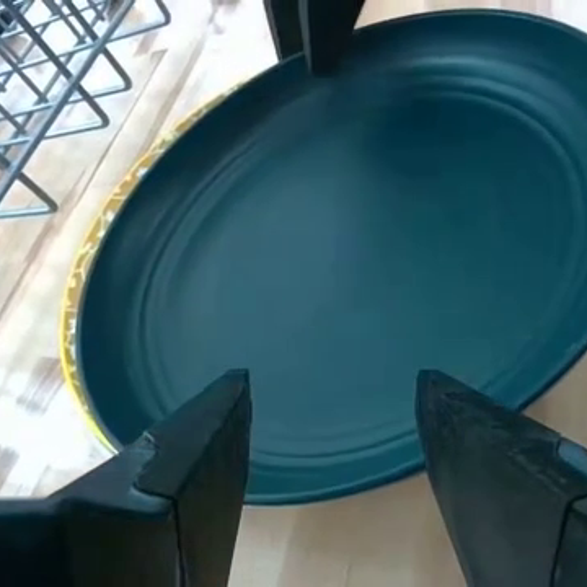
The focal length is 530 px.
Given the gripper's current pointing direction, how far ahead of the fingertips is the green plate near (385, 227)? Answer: 0.104 m
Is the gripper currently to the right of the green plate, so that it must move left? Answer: nope
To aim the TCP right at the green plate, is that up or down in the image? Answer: up
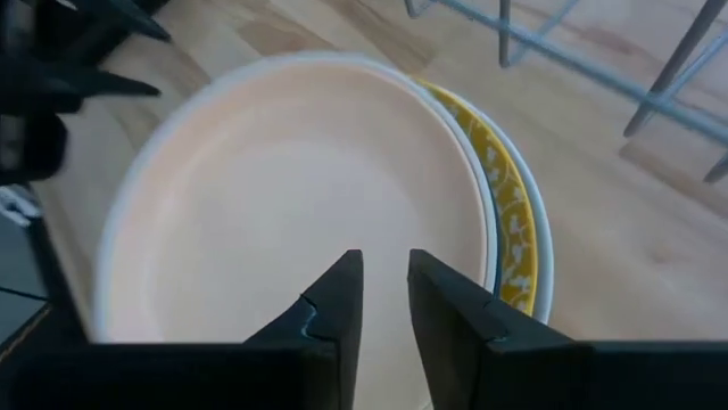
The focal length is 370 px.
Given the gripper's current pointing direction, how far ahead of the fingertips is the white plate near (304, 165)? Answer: 0.092 m
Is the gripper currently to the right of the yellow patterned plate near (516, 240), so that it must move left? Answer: nope
